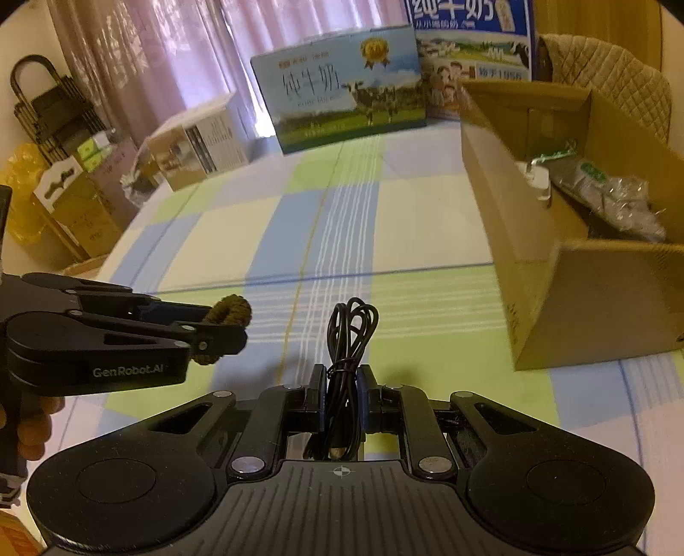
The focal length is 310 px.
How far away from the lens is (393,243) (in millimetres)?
340

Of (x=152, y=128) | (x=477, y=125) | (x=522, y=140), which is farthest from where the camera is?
(x=152, y=128)

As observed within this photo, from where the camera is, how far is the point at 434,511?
0.04 metres

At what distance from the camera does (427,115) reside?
0.54 m

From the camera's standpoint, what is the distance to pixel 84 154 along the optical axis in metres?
1.01

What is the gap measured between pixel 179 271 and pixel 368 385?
380 millimetres

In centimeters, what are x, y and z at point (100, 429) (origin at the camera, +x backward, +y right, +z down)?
(-26.0, -26.9, 14.9)

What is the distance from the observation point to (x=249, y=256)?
1.262ft

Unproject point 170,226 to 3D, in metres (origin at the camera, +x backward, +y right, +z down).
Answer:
(-0.492, -0.295, -0.120)

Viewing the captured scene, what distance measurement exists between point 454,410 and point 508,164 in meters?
0.18

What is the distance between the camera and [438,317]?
0.882ft

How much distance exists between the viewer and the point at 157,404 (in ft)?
0.88

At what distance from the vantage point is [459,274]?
294mm

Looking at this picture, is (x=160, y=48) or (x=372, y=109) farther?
(x=160, y=48)

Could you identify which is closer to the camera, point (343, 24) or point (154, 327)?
point (154, 327)

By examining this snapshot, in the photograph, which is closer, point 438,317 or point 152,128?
point 438,317

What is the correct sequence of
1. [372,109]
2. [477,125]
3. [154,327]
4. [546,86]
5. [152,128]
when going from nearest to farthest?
[154,327] < [477,125] < [546,86] < [372,109] < [152,128]

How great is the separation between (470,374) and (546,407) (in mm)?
68

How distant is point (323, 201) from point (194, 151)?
0.31m

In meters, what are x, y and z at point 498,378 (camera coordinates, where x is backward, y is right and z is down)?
(-0.219, 0.121, 0.063)

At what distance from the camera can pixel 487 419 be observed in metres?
0.08

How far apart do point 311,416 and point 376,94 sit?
541 millimetres

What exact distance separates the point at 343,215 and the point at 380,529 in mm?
378
